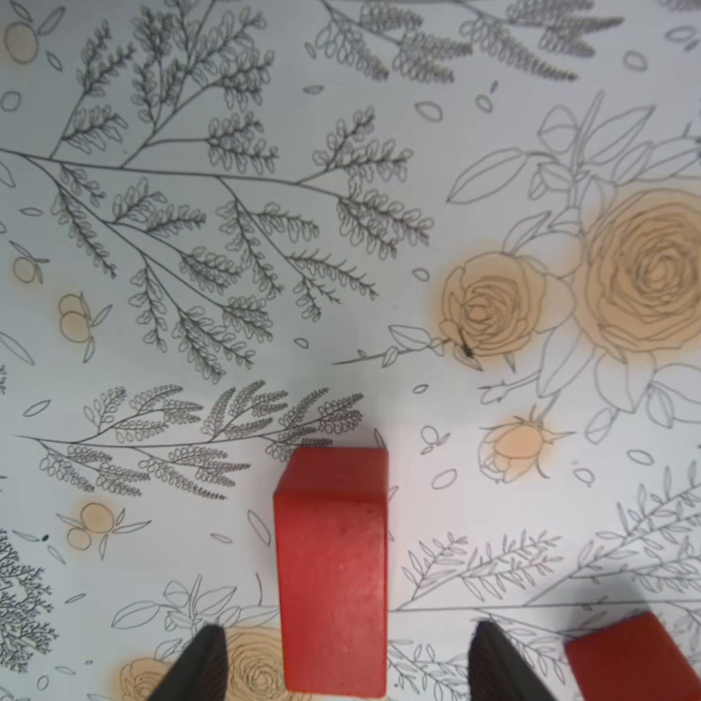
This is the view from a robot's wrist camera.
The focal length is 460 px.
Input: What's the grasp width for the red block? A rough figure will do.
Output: 0.03m.
